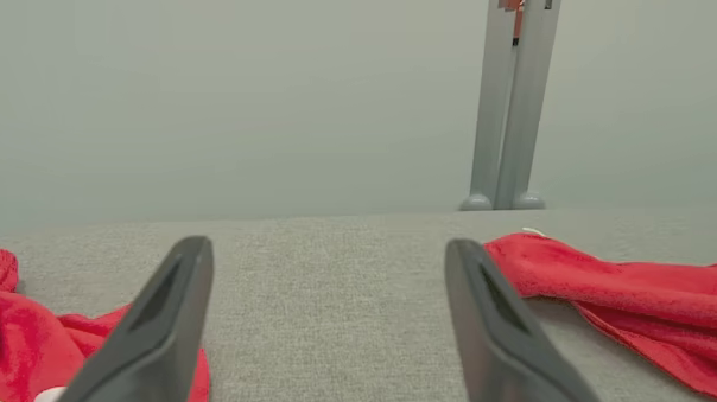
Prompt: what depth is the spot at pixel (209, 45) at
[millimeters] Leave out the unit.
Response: 648

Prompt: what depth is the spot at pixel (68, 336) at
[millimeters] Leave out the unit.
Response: 249

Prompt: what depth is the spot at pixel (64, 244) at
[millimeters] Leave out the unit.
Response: 391

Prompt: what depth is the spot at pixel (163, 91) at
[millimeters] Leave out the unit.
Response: 665

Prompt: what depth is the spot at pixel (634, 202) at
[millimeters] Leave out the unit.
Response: 781

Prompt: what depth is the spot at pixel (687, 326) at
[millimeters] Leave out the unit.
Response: 280

